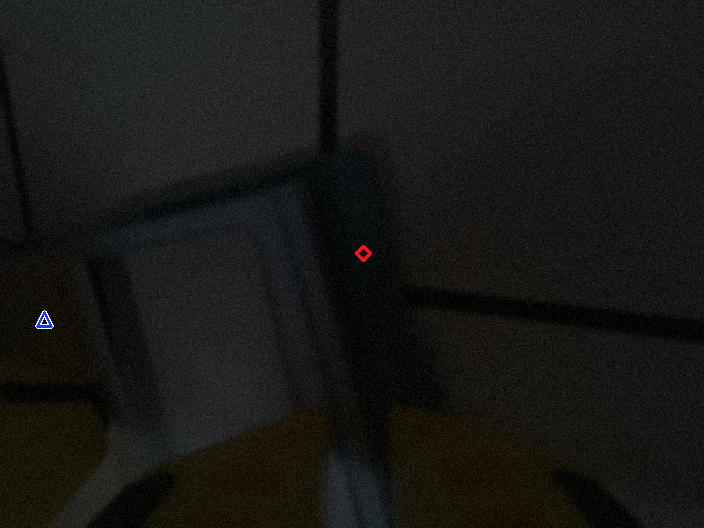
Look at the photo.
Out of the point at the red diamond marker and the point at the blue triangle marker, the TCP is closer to the point at the red diamond marker.
